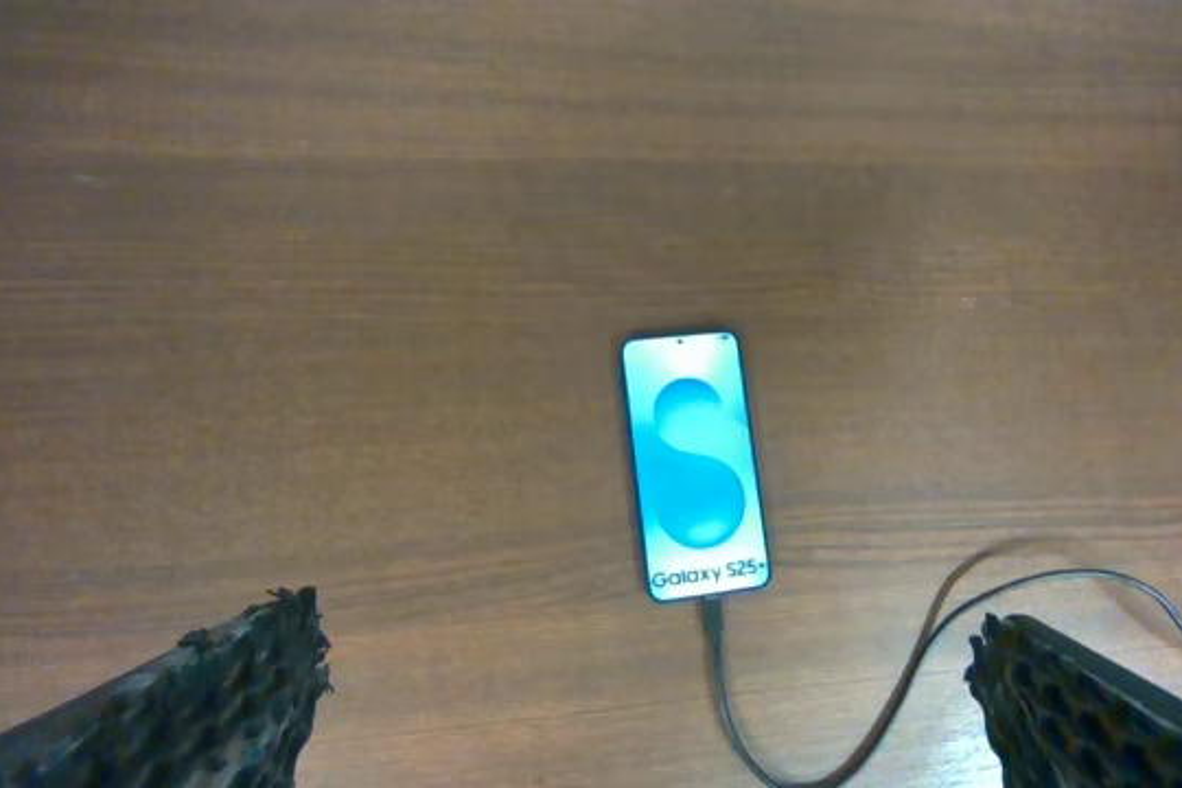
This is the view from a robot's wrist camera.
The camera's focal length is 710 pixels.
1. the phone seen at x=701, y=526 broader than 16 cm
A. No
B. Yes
A
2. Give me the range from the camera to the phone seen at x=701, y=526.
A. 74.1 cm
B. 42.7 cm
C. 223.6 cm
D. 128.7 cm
B
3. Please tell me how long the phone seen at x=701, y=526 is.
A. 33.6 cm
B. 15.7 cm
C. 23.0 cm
B
